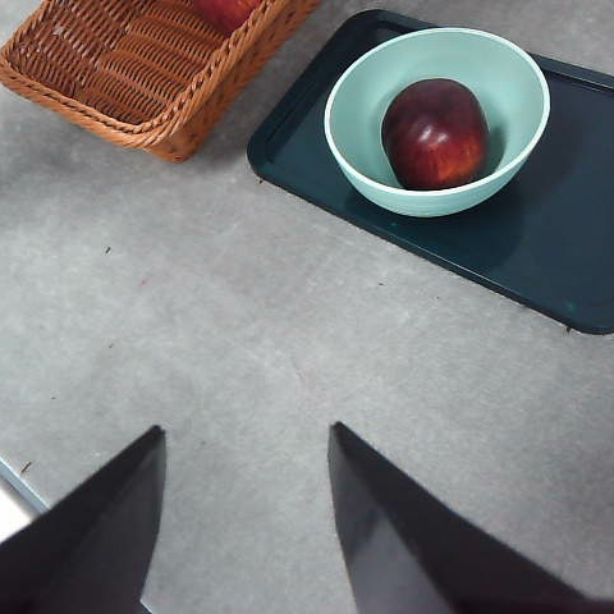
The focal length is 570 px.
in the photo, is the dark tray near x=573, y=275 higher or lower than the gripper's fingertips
Higher
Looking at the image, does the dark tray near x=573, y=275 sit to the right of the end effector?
Yes
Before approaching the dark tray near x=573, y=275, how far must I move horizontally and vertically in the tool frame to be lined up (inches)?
7.2 in right / 1.1 in down
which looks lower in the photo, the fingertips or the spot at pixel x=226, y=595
The spot at pixel x=226, y=595
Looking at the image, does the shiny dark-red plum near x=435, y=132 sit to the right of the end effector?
Yes
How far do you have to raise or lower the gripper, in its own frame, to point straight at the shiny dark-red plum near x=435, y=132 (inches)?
1.8 in up
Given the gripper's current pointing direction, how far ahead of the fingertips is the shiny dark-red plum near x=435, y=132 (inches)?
8.9 in
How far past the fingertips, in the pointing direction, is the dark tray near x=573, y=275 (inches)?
7.9 in
